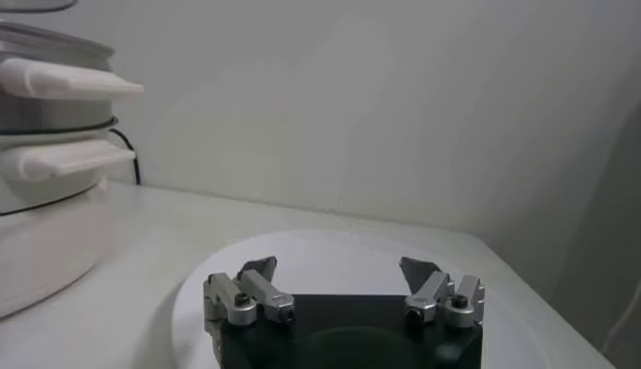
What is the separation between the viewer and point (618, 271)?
1.983 feet

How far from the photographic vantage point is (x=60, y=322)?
25.9 cm

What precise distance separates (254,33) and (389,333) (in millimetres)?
512

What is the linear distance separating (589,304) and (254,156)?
26.93 inches

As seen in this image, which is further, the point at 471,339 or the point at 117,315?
the point at 117,315

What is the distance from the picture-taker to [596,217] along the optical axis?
580 millimetres

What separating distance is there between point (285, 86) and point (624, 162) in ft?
1.900

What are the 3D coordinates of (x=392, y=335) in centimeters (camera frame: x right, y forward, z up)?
(2.8, 13.7, -6.1)

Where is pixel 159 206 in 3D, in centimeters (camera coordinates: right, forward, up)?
(-25.5, 51.3, -2.7)

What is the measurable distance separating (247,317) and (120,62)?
57.7cm

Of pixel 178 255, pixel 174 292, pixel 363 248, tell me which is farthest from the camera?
pixel 363 248

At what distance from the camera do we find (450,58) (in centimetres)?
51.7

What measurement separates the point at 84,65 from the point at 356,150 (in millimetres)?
388

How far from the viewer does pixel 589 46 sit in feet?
1.653

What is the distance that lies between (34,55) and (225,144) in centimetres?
34.5

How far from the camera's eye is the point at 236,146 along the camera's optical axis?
57.2 centimetres

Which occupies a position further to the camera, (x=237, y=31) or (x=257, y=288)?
(x=237, y=31)

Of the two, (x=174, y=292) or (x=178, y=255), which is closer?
(x=174, y=292)

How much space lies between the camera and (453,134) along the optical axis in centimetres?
55.0

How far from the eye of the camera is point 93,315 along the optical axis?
27.1 centimetres

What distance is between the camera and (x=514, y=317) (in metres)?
0.312

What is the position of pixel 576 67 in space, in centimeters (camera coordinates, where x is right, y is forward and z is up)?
(39.3, 51.3, 18.8)

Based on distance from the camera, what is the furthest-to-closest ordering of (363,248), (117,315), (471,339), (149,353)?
(363,248) > (117,315) > (149,353) > (471,339)
